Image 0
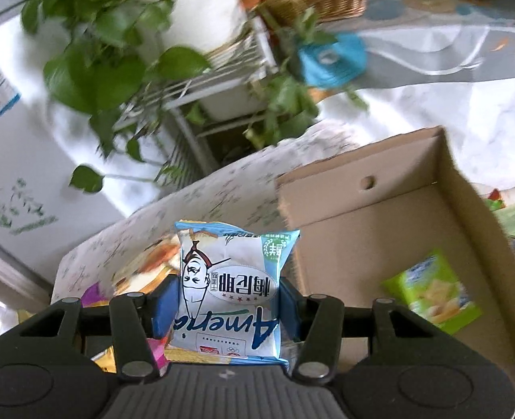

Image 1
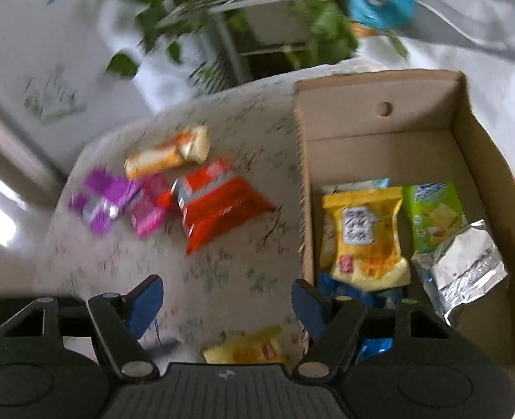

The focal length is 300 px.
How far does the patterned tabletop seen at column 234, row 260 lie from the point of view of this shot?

The camera is 0.304 meters from the patterned tabletop seen at column 234, row 260.

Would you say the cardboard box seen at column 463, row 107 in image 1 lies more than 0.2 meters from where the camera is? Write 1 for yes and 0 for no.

1

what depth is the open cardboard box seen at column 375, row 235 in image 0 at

Maybe 0.297 meters.

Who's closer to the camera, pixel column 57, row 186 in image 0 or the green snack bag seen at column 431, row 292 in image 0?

Pretty sure it's the green snack bag seen at column 431, row 292 in image 0.

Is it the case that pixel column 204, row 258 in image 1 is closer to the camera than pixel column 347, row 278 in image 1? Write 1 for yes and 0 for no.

0

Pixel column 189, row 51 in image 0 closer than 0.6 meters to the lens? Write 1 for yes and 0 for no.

1

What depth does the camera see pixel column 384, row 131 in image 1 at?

It's 0.305 meters away.

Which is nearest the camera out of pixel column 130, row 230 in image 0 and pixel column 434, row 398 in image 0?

That would be pixel column 434, row 398 in image 0.

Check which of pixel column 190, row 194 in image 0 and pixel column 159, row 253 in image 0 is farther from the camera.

That's pixel column 190, row 194 in image 0.

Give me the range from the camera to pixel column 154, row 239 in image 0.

0.428 meters or so.

